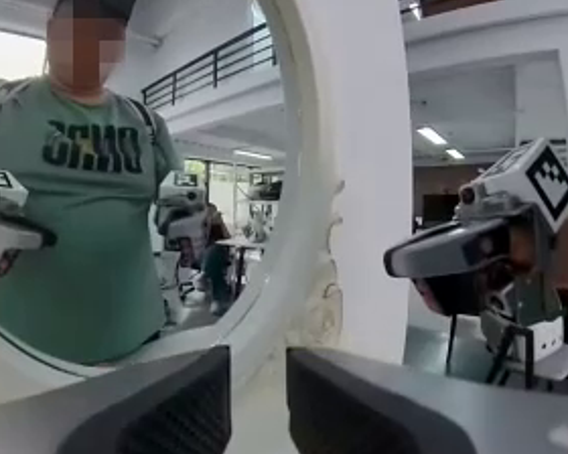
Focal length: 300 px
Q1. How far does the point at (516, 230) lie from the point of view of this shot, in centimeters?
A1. about 24.0 cm

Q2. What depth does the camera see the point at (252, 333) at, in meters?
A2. about 0.376 m

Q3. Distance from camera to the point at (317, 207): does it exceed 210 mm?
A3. yes

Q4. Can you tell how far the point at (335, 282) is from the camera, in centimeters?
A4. about 52.6 cm

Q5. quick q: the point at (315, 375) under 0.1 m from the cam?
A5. yes

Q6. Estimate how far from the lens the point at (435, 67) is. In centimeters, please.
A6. about 245.6 cm

